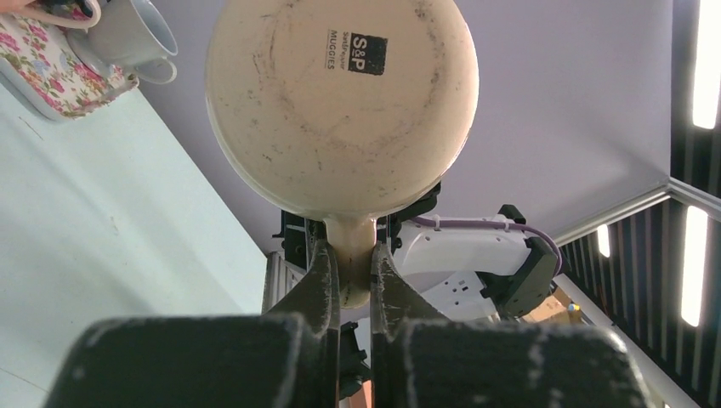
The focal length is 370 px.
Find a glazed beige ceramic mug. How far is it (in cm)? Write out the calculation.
Pixel: (341, 76)
Opposite edges: (225, 154), (457, 154)
Size in the image = 457 - 225 = 232 px
True size ≈ 6.9 cm
Distance = focal length * true size / size in the image = 370 * 6.9 / 232 = 11.0 cm
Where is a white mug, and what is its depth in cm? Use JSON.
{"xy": [128, 42], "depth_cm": 44.1}
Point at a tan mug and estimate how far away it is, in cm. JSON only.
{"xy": [91, 21], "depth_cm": 39.5}
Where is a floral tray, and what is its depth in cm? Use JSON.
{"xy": [59, 84], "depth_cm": 39.2}
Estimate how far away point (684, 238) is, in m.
2.742
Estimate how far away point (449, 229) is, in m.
0.408
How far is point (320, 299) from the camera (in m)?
0.088
